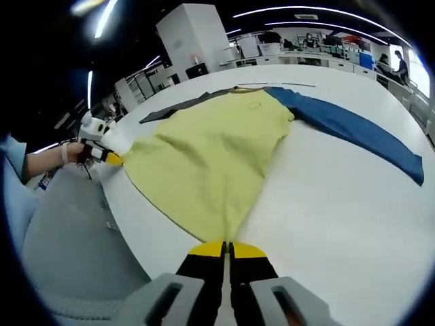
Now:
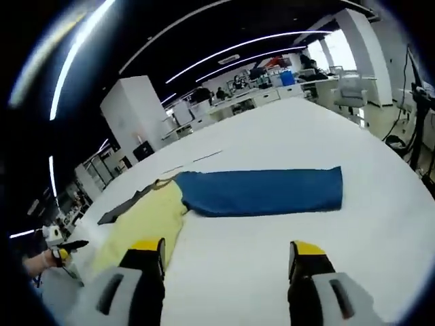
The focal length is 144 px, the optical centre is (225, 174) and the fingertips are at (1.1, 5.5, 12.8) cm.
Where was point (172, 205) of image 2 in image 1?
[268, 110]
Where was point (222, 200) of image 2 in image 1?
[336, 124]
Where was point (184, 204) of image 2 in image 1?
[291, 111]
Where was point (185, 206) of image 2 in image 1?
[292, 113]
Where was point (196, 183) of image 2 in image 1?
[298, 99]
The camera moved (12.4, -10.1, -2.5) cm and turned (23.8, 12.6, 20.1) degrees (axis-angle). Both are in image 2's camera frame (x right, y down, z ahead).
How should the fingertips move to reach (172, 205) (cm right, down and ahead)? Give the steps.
Same point in image 1: (268, 110)
Lens distortion: too large to triangulate
Estimated depth: about 32.7 cm
Right of the camera: about -12.8 cm
Down from the camera: about 7.5 cm
From the fingertips = (right, down, depth) - fingertips = (-12.8, 7.5, 32.7) - (1.1, 5.5, 12.8) = (-13.9, 2.0, 19.9) cm
Would the fingertips close on that exact spot? no
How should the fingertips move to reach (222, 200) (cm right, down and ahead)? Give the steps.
Same point in image 1: (336, 124)
Lens distortion: too large to triangulate
Estimated depth: about 26.7 cm
Right of the camera = (x - centre x) * depth / focal length = (222 - 225) * 26.7 / 144 = -0.6 cm
Down from the camera = (y - centre y) * depth / focal length = (200 - 174) * 26.7 / 144 = 4.8 cm
From the fingertips = (right, down, depth) - fingertips = (-0.6, 4.8, 26.7) - (1.1, 5.5, 12.8) = (-1.7, -0.7, 13.9) cm
Would the fingertips close on that exact spot? no
